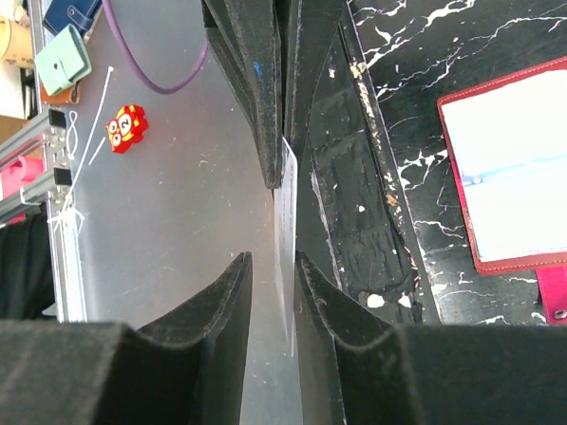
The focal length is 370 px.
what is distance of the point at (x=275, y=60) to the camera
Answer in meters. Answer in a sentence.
In this image, the depth of the point at (x=275, y=60) is roughly 0.123 m.
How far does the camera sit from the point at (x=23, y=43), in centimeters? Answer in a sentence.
The estimated depth of the point at (x=23, y=43) from the camera is 198.8 cm.
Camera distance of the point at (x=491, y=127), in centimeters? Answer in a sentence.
The distance from the camera to the point at (x=491, y=127) is 31.0 cm.
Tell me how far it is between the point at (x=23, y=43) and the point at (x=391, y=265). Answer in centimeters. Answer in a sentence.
The actual distance between the point at (x=23, y=43) and the point at (x=391, y=265) is close to 244.4 cm.
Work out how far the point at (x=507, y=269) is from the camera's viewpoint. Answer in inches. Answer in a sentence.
From the viewpoint of this photo, the point at (x=507, y=269) is 11.8 in away.
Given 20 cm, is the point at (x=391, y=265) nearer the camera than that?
no
